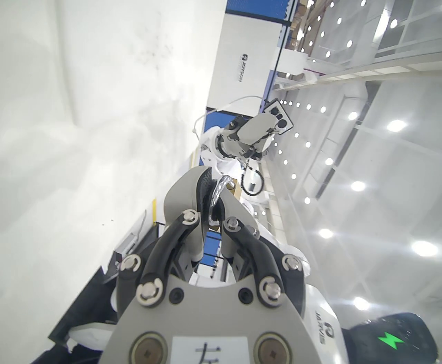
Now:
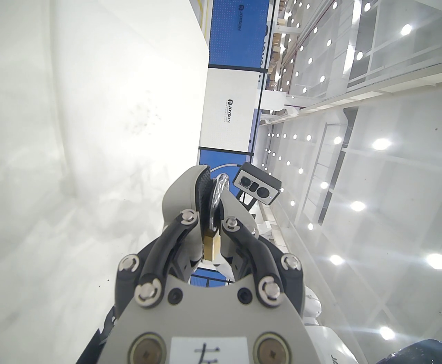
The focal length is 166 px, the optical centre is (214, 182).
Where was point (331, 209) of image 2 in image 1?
[331, 186]
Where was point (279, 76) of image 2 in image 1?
[303, 34]
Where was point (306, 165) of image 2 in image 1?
[314, 139]
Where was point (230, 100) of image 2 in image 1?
[245, 55]
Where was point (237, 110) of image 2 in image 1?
[251, 68]
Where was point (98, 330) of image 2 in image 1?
[101, 268]
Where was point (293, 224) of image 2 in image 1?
[291, 196]
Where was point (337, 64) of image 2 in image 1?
[368, 29]
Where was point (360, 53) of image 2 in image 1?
[395, 20]
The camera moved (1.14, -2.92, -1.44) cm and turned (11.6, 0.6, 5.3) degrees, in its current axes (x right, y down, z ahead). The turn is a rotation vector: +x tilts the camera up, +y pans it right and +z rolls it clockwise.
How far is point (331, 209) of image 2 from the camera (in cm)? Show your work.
Same point in image 1: (331, 186)
Lens distortion: small
Without the rotation = (331, 186) rotated by (-11.6, -0.6, -5.3) degrees = (332, 209)
Parallax in x = 332 - 331 = 1 px, too small to triangulate
Depth by eye ~ 483.3 cm
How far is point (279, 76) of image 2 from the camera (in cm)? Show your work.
Same point in image 1: (303, 34)
Lens distortion: too large to triangulate
Depth by eye ~ 642.4 cm
